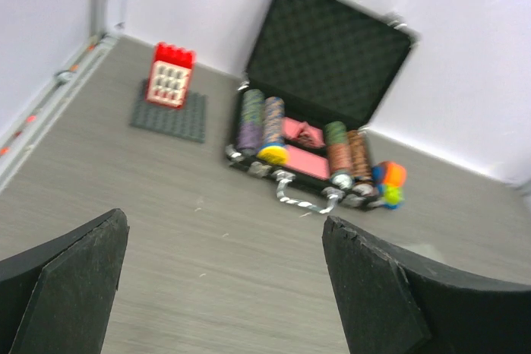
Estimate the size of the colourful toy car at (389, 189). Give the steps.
Real size ≈ 9.3 cm
Endpoints: (389, 161), (389, 208)
Size in pixels = 208 − 161 = 47 px
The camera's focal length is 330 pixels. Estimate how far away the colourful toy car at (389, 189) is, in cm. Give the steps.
Distance = focal length × real size / size in pixels = 330 × 9.3 / 47 = 65.3 cm
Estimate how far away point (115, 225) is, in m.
0.132
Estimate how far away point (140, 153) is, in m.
0.516
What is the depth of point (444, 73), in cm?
71.1
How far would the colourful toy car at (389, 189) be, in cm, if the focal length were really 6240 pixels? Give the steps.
Distance = focal length × real size / size in pixels = 6240 × 9.3 / 47 = 1234.7 cm
